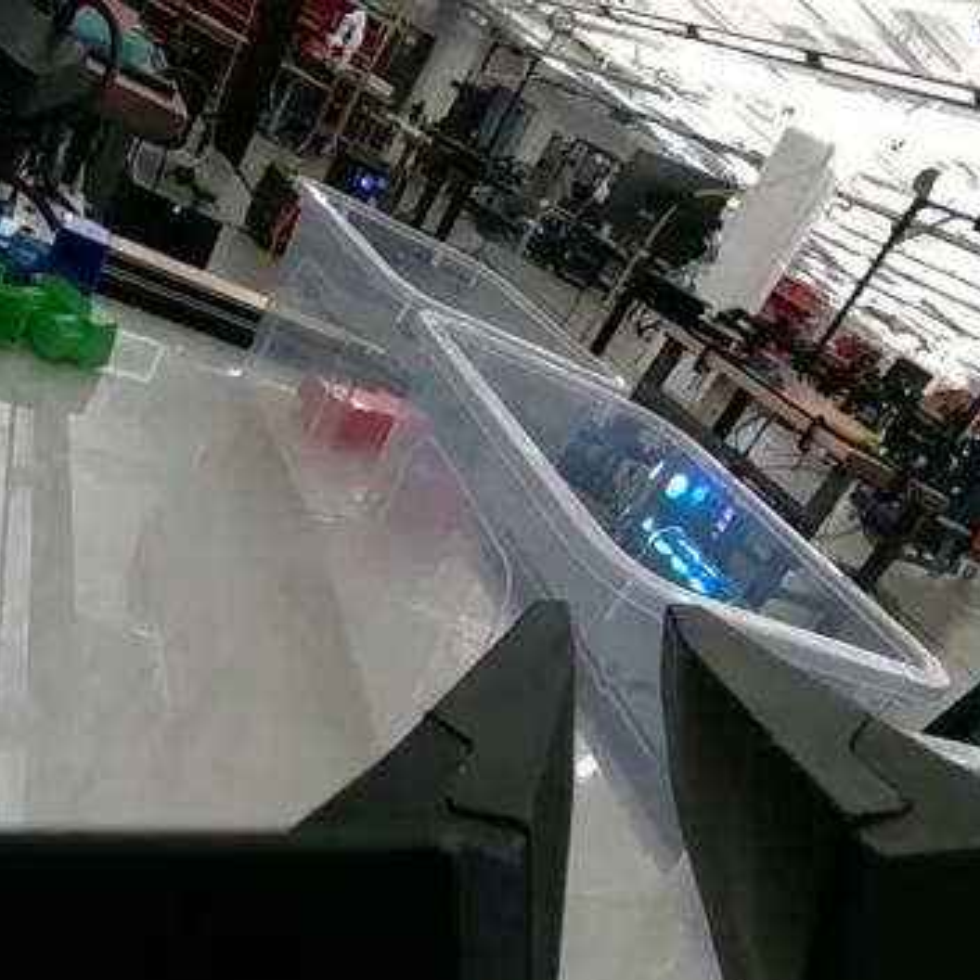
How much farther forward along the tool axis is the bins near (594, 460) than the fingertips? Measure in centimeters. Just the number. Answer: 42.3
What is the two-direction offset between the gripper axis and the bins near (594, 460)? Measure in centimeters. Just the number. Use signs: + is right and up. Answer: [3.4, -11.3]
